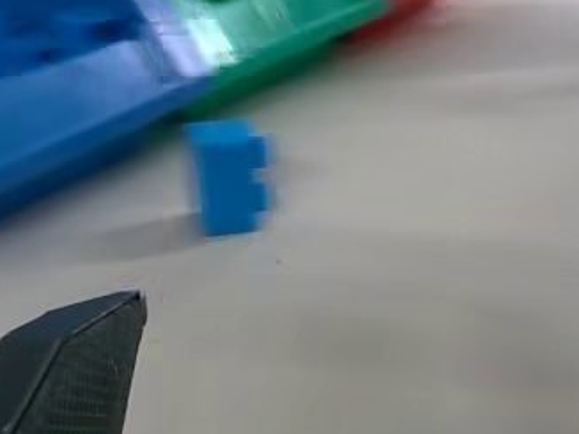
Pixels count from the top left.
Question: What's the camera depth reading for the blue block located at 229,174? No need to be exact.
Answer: 213 mm

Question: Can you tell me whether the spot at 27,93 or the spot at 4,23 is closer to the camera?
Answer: the spot at 27,93

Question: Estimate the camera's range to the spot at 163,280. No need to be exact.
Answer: 203 mm

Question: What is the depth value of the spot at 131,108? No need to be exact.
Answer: 224 mm

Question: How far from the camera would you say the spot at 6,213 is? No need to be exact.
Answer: 229 mm

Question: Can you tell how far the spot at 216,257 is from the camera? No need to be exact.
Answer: 212 mm

